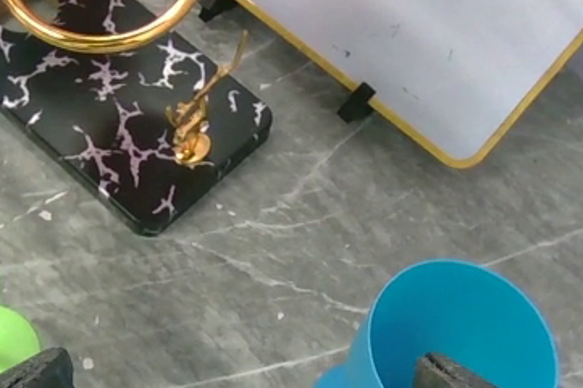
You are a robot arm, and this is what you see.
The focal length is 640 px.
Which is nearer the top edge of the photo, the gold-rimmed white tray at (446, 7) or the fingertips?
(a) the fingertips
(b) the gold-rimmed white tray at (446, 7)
(b) the gold-rimmed white tray at (446, 7)
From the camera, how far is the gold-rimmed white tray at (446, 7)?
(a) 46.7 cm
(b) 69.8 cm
(a) 46.7 cm
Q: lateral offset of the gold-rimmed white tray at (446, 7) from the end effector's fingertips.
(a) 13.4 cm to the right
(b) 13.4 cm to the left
(a) 13.4 cm to the right
